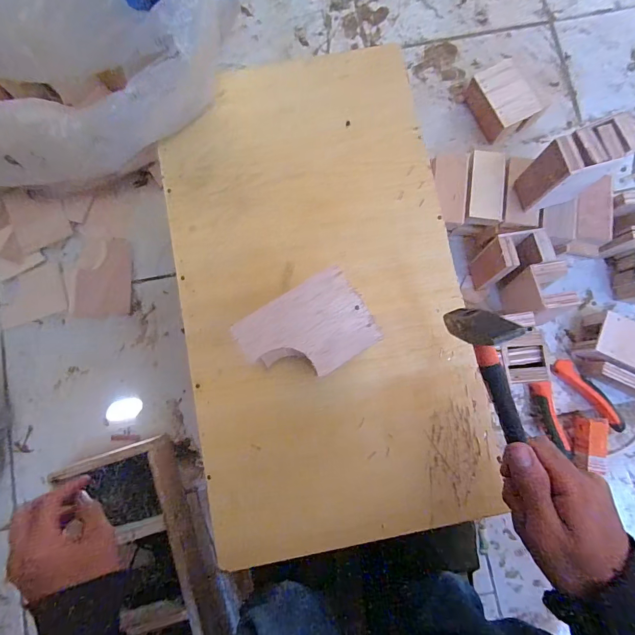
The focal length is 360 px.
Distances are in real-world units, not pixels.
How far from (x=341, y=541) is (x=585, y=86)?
73.3cm

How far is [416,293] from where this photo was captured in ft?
1.280

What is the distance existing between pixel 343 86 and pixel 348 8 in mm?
289

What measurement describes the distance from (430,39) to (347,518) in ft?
2.280

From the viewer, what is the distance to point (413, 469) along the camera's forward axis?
0.368m

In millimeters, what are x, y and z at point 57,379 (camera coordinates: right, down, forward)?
(-359, 86, 502)

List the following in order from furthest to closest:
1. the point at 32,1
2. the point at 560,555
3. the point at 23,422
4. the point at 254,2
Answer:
the point at 254,2 → the point at 23,422 → the point at 32,1 → the point at 560,555

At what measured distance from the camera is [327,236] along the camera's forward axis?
1.319 ft

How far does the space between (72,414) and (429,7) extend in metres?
0.823

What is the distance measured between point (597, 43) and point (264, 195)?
60.9 cm

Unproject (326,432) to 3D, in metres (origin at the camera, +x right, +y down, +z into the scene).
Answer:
(0.009, 0.115, 0.366)

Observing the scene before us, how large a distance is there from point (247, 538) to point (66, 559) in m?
0.158

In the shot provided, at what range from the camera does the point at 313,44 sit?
57.8 cm

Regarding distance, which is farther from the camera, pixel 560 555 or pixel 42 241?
pixel 42 241

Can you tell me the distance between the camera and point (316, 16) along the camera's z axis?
584mm

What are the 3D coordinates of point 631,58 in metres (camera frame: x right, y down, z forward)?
(0.498, -0.411, 0.575)

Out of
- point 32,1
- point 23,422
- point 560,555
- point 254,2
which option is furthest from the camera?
point 254,2

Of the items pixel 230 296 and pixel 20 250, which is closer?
pixel 230 296

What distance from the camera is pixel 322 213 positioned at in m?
0.407

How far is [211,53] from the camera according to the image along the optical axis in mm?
373

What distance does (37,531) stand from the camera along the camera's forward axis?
1.038ft

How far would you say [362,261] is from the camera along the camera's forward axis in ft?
1.293
